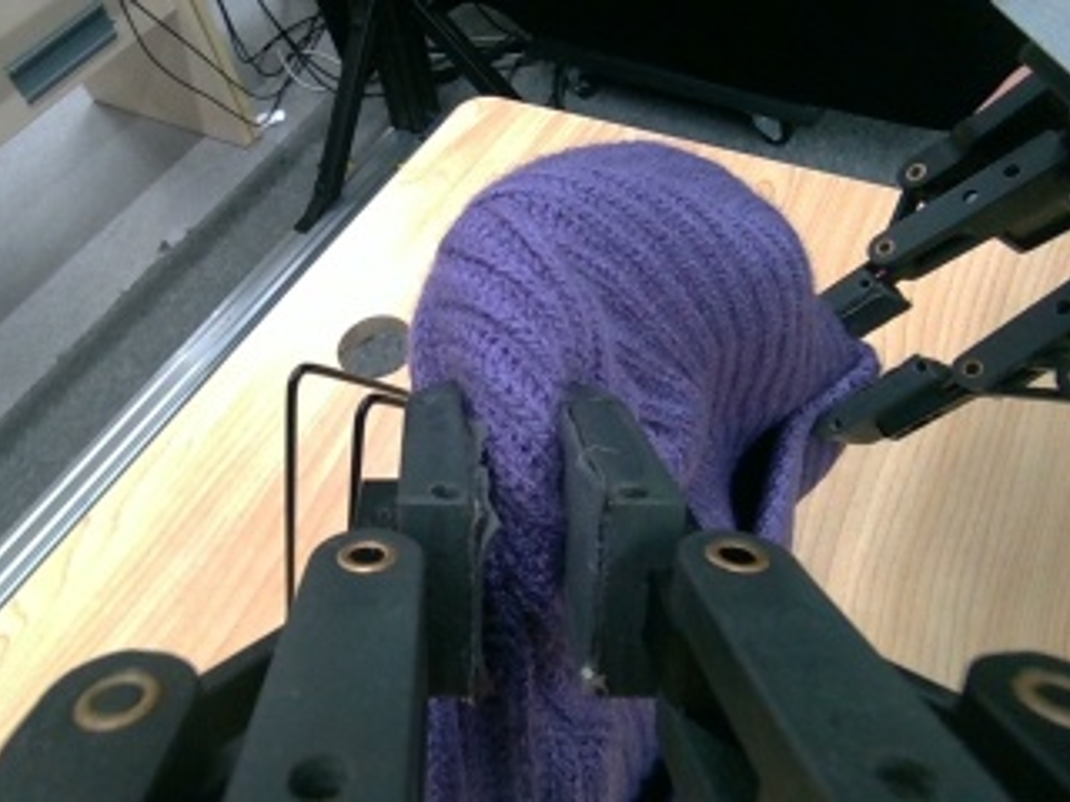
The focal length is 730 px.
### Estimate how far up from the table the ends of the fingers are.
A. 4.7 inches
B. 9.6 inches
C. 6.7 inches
B. 9.6 inches

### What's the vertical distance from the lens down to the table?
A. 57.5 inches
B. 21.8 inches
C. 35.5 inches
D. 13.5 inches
D. 13.5 inches

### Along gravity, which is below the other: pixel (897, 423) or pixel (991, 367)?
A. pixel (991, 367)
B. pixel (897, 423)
B. pixel (897, 423)

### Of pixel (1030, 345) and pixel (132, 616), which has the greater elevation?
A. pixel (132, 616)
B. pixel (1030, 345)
B. pixel (1030, 345)

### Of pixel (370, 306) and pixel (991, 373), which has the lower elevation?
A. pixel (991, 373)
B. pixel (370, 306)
B. pixel (370, 306)

